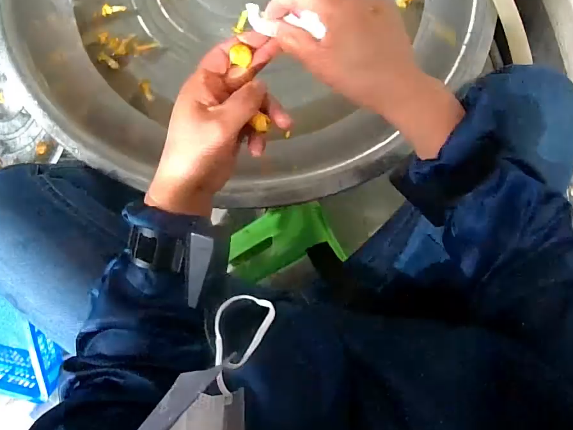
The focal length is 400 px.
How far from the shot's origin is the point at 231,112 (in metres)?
0.298

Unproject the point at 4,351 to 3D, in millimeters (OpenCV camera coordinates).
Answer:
(-632, 342, 703)

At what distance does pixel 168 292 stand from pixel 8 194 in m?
0.196

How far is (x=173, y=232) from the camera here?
0.322m

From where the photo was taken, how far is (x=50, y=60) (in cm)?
49.0

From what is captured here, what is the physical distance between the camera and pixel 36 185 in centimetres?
34.6

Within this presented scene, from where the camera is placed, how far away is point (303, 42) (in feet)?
0.933

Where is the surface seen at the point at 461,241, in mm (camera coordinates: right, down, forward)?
(155, 26, 322)

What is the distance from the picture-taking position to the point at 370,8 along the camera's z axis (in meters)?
0.251

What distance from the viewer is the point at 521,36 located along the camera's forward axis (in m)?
0.431

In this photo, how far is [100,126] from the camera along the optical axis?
1.739 ft

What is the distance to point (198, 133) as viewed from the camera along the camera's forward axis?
29.8 centimetres

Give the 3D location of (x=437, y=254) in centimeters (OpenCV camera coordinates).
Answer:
(16.9, 4.6, 41.6)
